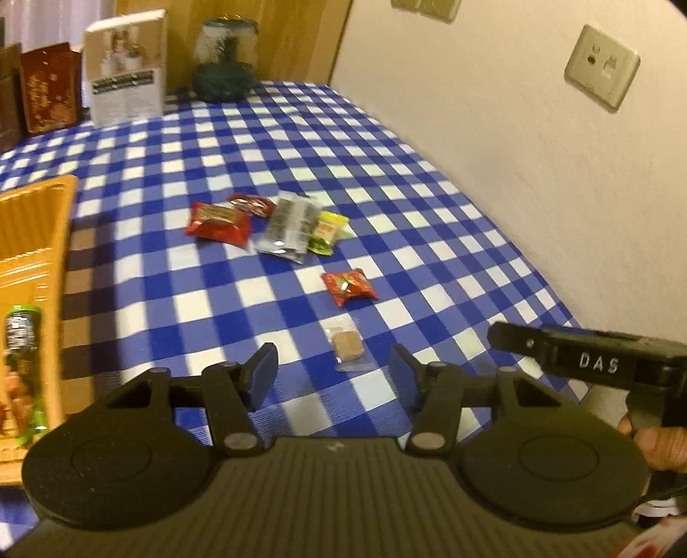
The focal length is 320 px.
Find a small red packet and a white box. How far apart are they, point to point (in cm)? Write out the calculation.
Small red packet: pixel (349, 286), depth ≈ 27.6 cm
White box: pixel (127, 65), depth ≈ 34.4 cm
Offset in the image plane ≈ 47.7 cm
Depth offset = 34.4 - 27.6 = 6.8 cm
Straight-line distance = sqrt(offset in the image plane^2 + depth offset^2) = sqrt(47.7^2 + 6.8^2) = 48.2 cm
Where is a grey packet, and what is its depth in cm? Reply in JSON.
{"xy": [288, 228], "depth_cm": 29.5}
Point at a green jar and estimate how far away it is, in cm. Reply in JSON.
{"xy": [226, 56], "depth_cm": 44.8}
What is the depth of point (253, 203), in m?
0.322
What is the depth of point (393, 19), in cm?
47.6
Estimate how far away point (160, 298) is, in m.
0.239
